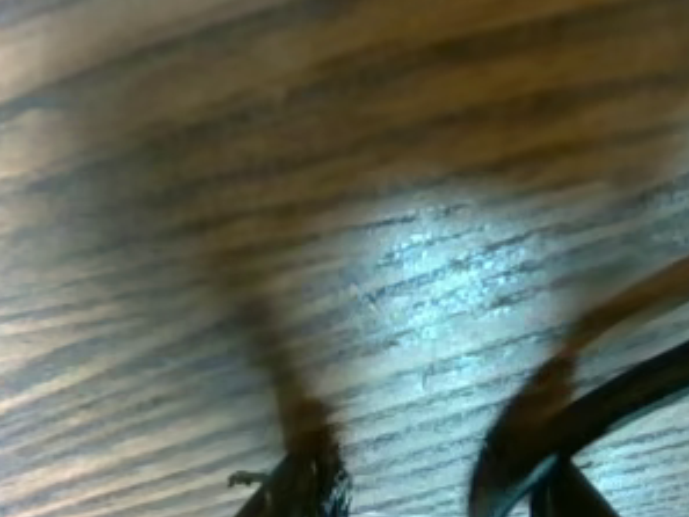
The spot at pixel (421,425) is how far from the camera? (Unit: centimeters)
About 9.2 centimeters
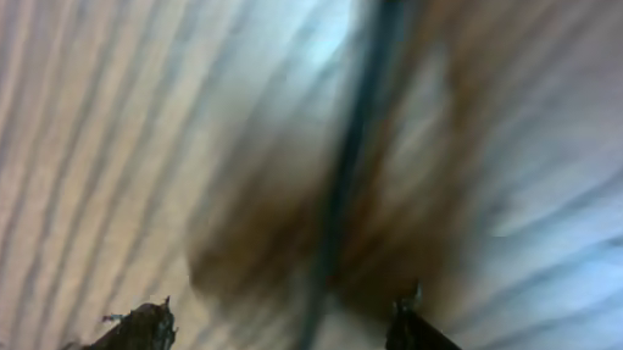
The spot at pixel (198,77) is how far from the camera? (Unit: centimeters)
About 8.4 centimeters
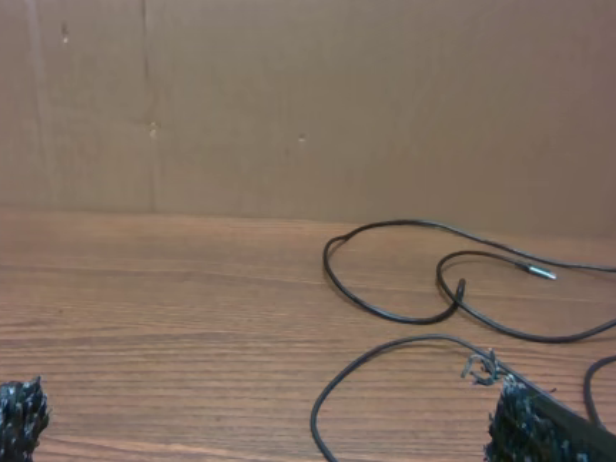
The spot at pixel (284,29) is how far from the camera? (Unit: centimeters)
About 53.7 centimeters
